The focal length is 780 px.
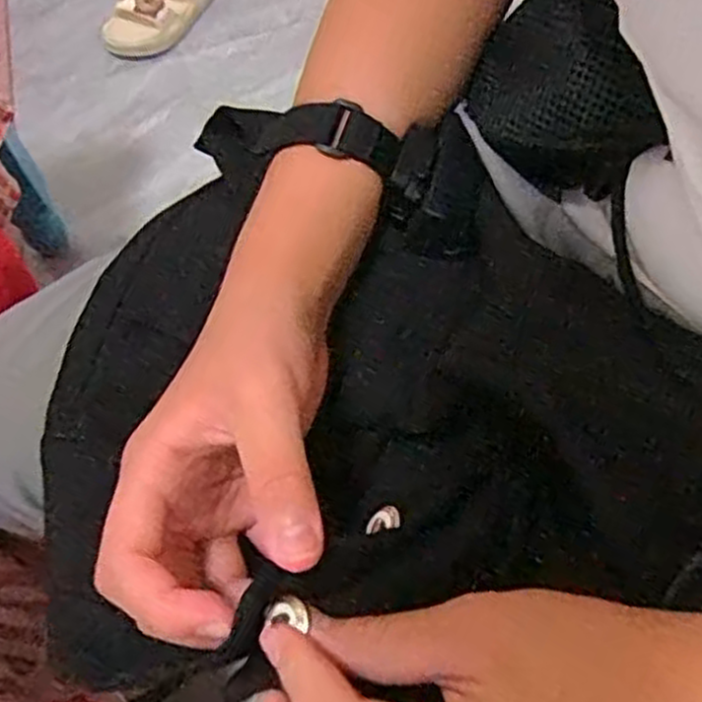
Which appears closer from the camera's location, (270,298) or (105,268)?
(270,298)

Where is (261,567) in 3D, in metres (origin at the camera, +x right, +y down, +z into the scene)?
(-0.037, 0.088, 0.338)

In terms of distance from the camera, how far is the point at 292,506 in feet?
0.904

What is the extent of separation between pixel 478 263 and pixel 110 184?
2.744 ft

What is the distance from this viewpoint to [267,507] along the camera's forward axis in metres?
0.277

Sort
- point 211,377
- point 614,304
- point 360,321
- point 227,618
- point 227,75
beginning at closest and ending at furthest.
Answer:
point 227,618 < point 211,377 < point 614,304 < point 360,321 < point 227,75

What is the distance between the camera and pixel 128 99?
114.5 cm

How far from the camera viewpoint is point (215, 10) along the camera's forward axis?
47.11 inches

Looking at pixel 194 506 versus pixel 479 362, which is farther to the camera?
pixel 479 362

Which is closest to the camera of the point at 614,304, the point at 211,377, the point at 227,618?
the point at 227,618

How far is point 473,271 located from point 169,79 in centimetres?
93.9

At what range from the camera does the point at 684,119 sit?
0.264 m

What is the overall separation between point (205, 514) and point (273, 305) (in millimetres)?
88

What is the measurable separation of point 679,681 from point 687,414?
10.4 centimetres

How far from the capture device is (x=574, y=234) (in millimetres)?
353

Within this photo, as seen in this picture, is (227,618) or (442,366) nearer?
(227,618)

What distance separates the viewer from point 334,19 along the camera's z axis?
0.371 meters

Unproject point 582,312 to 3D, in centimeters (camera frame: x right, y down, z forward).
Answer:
(10.3, -1.8, 34.7)

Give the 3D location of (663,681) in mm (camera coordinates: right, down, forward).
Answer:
(96, 100, 254)

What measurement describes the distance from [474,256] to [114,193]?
2.708ft

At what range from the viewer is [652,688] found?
25.3 centimetres

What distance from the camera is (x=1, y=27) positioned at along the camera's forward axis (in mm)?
1189

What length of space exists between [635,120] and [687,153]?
0.097 m
